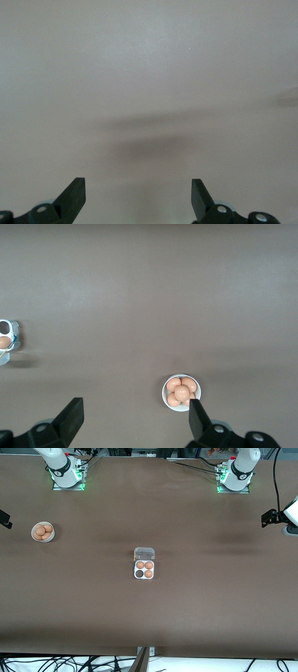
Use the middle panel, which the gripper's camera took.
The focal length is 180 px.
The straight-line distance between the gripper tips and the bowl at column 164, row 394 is 42 cm.
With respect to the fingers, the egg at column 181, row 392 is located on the right.
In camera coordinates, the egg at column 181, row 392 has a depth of 52 cm.
